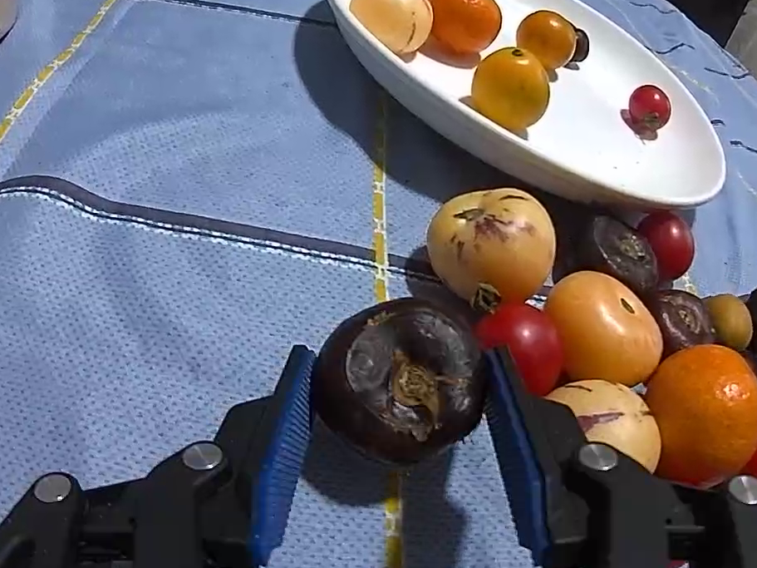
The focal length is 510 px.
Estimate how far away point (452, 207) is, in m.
0.160
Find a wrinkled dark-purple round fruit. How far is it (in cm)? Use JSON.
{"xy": [398, 375], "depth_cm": 11.2}
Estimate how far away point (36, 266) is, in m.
0.130
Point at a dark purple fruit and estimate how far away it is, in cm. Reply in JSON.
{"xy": [615, 251], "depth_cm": 18.7}
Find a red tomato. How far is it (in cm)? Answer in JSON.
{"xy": [518, 326], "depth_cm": 14.1}
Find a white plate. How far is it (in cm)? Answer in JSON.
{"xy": [569, 138], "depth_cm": 26.1}
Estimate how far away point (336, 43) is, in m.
0.267
